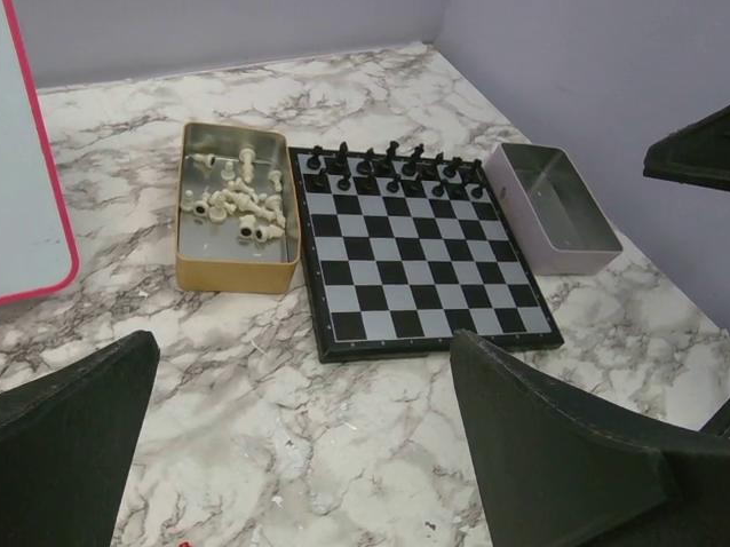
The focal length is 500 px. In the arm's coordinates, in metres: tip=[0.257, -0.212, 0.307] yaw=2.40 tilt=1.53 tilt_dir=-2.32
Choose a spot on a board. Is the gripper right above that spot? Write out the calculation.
Board: at (417, 271)
Going straight down, the gripper lands at: (216, 533)
Offset right in the picture ~ 0.184 m
Offset up in the picture ~ 0.265 m
Picture right, in the arm's axes = (cos(yaw), sin(yaw)) = (cos(2.40), sin(2.40)) = (-0.737, 0.675)
Picture up, in the arm's axes = (-sin(yaw), cos(yaw)) = (-0.675, -0.737)
Move = offset right * picture right + offset up * picture up = 0.184 * (-0.737, 0.675) + 0.265 * (-0.675, -0.737) = (-0.314, -0.071) m
Goal = tip + move = (0.257, -0.212) + (-0.314, -0.071) = (-0.057, -0.283) m
Length of the move = sqrt((-0.314)**2 + (-0.071)**2) = 0.322 m
Lined up (within 0.02 m)? 0.322 >= 0.02, so no
